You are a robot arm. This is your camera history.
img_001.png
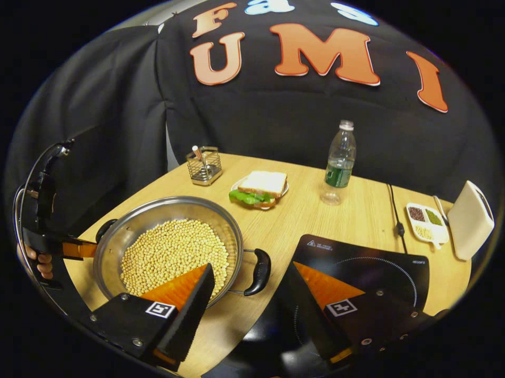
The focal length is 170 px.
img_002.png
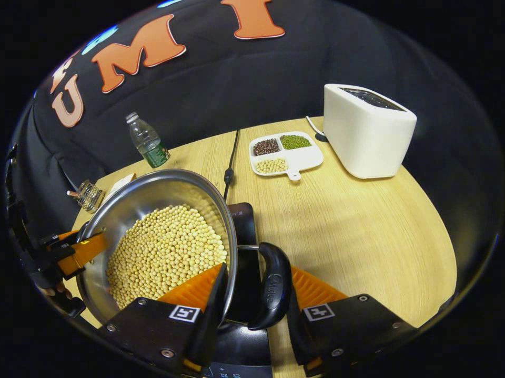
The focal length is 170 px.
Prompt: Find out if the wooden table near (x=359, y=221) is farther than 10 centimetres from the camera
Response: yes

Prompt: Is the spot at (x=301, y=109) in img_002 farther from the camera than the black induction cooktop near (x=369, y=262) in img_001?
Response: yes

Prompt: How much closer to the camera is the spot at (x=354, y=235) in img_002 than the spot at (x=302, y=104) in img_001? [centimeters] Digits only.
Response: 28.6

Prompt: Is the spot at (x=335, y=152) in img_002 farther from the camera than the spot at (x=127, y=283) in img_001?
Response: yes

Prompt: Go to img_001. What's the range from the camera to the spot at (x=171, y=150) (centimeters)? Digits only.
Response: 84.9

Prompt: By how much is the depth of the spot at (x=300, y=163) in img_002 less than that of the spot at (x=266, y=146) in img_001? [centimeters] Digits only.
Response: 35.7

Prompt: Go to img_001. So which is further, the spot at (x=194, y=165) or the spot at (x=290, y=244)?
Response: spot at (x=194, y=165)

